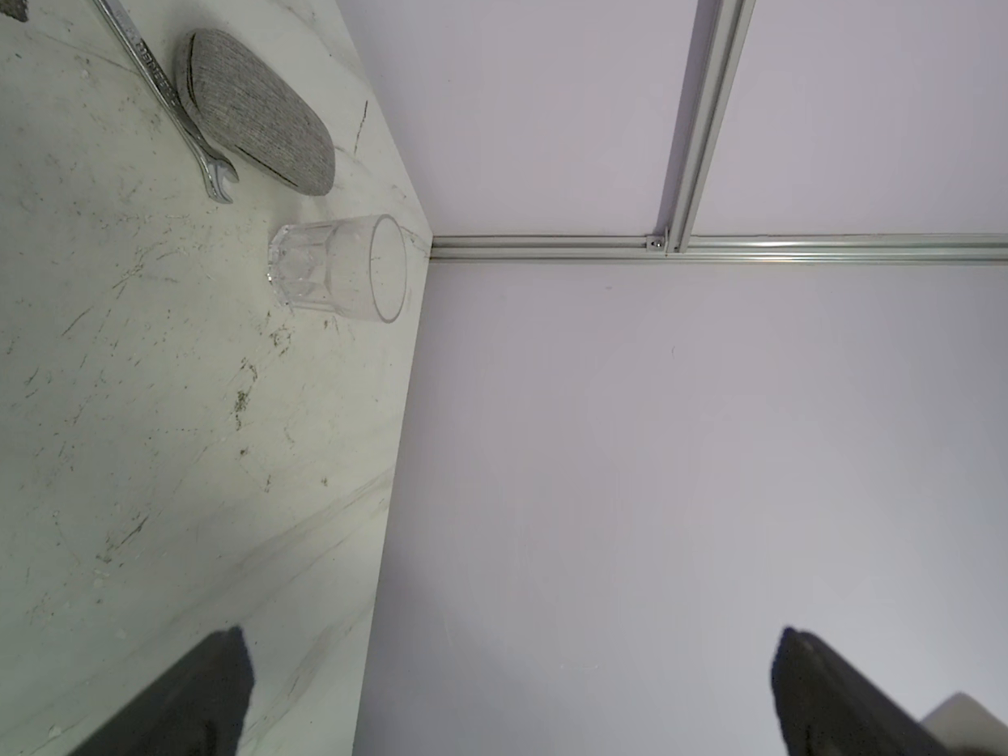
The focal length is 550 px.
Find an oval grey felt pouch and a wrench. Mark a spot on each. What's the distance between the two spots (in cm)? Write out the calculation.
Oval grey felt pouch: pixel (244, 104), depth ≈ 34.7 cm
Wrench: pixel (217, 168), depth ≈ 36.8 cm
Gap in the image plane ≈ 4.2 cm
Depth gap = 36.8 − 34.7 = 2.1 cm
Total distance = √(gap in the image plane² + depth gap²) = √(4.2² + 2.1²) = 4.7 cm
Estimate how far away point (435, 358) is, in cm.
86.0
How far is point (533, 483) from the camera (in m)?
0.775
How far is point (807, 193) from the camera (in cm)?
74.1
